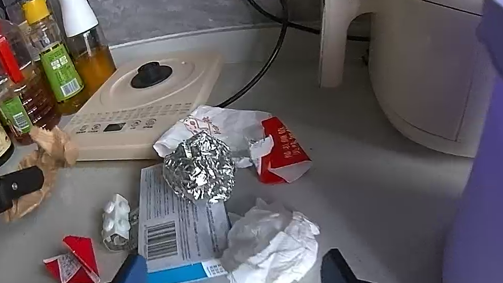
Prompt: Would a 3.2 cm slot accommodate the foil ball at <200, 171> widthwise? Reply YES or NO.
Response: NO.

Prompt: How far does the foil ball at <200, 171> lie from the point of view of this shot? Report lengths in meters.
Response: About 0.192 m.

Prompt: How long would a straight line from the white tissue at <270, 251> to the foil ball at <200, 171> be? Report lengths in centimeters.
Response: About 6.5 cm.

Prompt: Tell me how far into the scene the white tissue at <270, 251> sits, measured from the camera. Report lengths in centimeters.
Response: About 17.4 cm.

